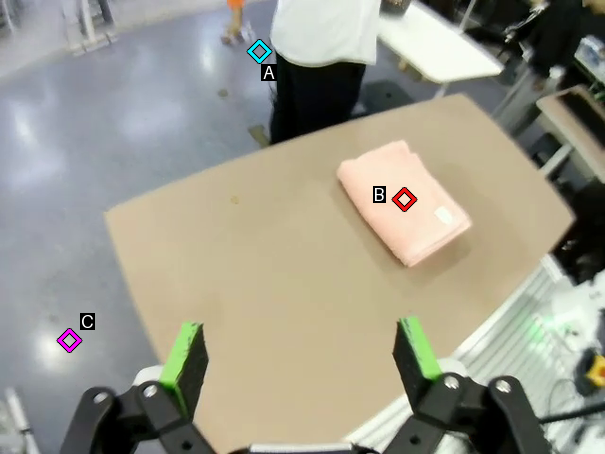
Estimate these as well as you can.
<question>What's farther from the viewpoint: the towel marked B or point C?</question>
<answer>point C</answer>
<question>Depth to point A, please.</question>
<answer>about 245.2 cm</answer>
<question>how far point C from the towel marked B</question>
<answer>about 143.6 cm</answer>
